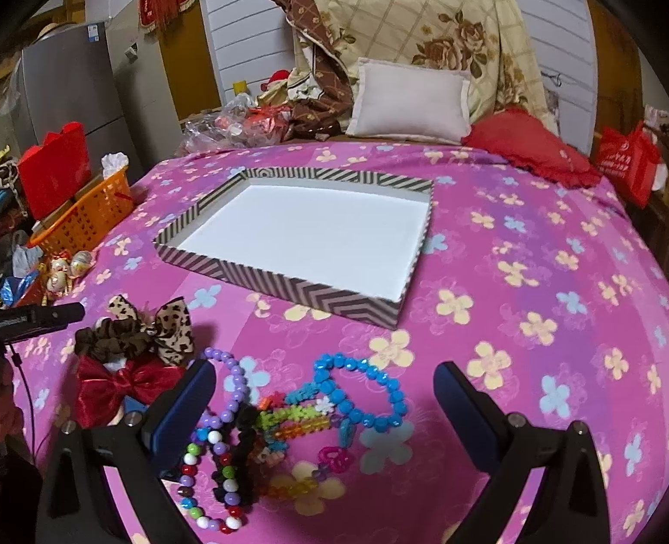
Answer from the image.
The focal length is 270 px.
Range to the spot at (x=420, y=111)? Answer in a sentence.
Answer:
The camera is 27.7 inches from the spot at (x=420, y=111).
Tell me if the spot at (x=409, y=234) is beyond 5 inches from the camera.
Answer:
yep
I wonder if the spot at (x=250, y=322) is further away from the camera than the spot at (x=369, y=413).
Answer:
yep
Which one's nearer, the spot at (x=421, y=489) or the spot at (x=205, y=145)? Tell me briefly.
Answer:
the spot at (x=421, y=489)
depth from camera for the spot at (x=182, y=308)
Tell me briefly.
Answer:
About 7.4 inches from the camera.
